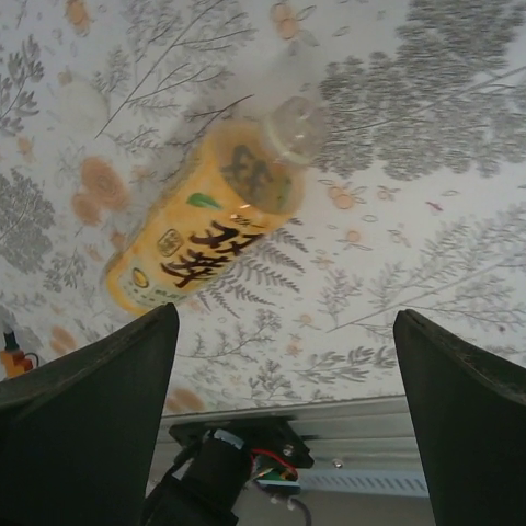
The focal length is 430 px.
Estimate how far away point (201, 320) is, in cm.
38.7
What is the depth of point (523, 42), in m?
0.176
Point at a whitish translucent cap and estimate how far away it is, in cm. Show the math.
Pixel: (294, 128)
Endpoints: (278, 106), (317, 155)
Apparent size = √((317 - 278)² + (155 - 106)²) = 63 px
Actual size ≈ 2.9 cm
Distance from the camera = focal length · actual size / apparent size = 430 · 2.9 / 63 = 19.8 cm
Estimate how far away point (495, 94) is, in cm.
19.1
